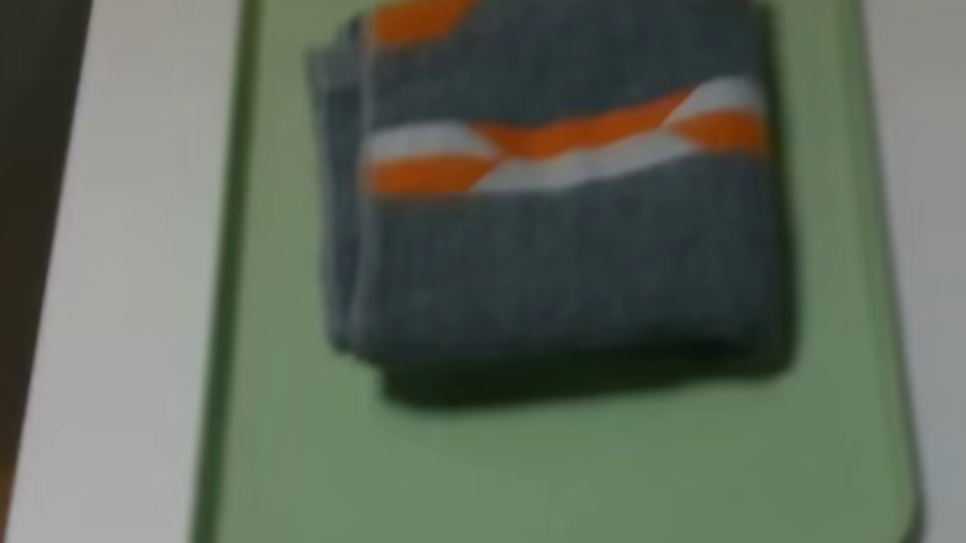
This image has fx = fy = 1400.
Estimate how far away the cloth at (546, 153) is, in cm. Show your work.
Actual size ≈ 17.3 cm
Edge pixels: (322, 169), (767, 138)
Apparent size = sqrt((767 - 322)^2 + (169 - 138)^2) = 446 px
Distance from the camera = focal length * actual size / apparent size = 1400 * 17.3 / 446 = 54.3 cm
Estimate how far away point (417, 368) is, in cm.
51.0
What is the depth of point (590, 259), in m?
0.506
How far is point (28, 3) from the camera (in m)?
0.789
